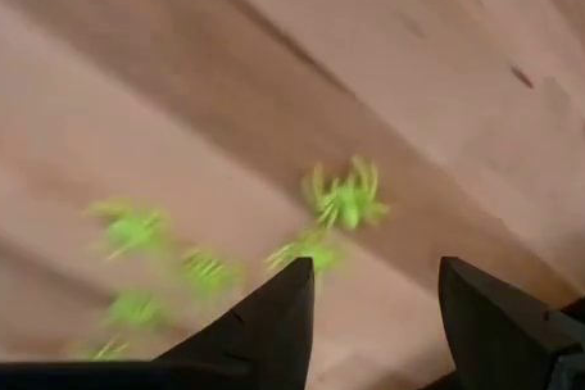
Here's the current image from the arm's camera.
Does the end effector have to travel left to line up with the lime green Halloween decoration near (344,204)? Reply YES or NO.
YES
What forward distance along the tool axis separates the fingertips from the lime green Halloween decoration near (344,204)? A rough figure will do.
4 centimeters
